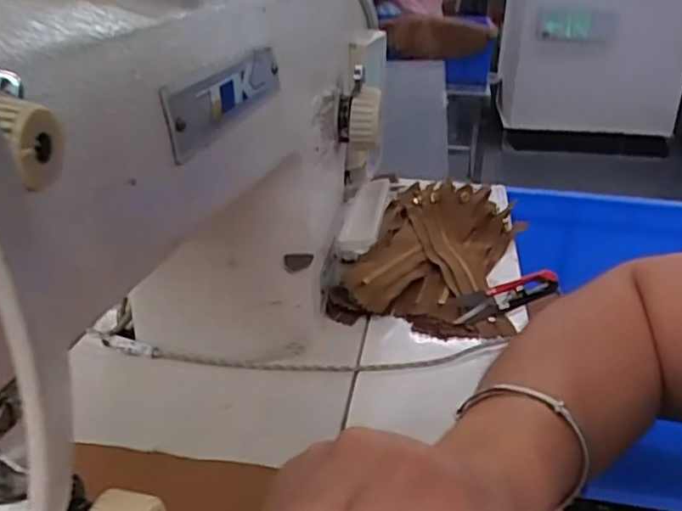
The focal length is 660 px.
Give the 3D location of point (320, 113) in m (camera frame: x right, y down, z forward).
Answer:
(-0.012, -0.081, 0.376)

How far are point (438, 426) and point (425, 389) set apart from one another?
0.087 ft

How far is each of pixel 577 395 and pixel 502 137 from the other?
266.3cm

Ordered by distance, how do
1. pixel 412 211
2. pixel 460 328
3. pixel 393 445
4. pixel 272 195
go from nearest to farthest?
pixel 393 445 < pixel 272 195 < pixel 460 328 < pixel 412 211

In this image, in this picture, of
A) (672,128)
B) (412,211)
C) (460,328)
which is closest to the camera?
(460,328)

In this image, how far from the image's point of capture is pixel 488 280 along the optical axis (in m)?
0.500

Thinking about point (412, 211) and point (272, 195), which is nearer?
point (272, 195)

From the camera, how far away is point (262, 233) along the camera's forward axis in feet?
1.172

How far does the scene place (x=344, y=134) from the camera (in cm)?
44.0

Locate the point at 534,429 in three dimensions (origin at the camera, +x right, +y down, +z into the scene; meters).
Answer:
(0.077, 0.069, 0.259)

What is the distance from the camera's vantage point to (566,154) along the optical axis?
8.725 ft

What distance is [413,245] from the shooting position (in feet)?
1.755

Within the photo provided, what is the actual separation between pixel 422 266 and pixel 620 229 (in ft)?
1.454

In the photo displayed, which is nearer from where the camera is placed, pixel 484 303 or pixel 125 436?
pixel 125 436

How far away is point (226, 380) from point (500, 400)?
0.588 feet

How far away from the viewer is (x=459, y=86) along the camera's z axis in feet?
7.116

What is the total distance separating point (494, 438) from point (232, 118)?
0.155 meters

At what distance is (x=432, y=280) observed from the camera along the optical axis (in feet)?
1.615

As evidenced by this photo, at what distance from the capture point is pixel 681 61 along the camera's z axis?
2.482 meters

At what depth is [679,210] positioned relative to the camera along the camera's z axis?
0.849 m

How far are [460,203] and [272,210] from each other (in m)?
0.256

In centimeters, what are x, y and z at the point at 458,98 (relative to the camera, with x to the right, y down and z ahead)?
(40.7, -54.4, 226.5)

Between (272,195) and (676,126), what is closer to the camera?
(272,195)
